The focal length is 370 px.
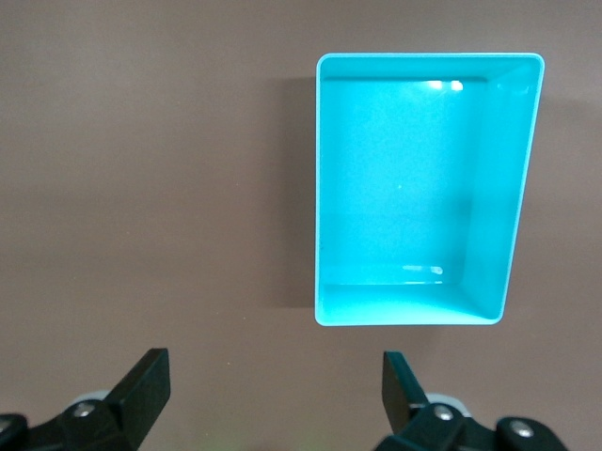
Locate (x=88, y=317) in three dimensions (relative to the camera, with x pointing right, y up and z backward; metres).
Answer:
(-0.343, -0.144, -0.577)

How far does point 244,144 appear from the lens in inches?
19.79

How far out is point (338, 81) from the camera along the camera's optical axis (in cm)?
48.0

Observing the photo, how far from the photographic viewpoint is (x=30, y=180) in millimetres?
516

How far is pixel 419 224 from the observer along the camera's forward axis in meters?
0.536

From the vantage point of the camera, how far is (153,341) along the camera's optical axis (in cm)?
59.0

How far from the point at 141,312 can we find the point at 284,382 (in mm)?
262

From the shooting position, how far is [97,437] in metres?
0.094

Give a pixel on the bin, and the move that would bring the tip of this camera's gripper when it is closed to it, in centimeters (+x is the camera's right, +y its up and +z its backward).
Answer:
[404,197], offset (15.8, 10.2, -36.2)

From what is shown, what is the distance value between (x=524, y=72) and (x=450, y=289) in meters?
0.306

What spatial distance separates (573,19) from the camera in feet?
1.510

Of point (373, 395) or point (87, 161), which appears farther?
point (373, 395)

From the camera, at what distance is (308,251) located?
0.547 m

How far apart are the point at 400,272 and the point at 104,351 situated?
0.496 meters

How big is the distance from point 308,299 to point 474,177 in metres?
0.305

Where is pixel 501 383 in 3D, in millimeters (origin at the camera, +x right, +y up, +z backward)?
(338, -268, -615)

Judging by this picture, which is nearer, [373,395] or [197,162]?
[197,162]

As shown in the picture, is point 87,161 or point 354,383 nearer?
point 87,161
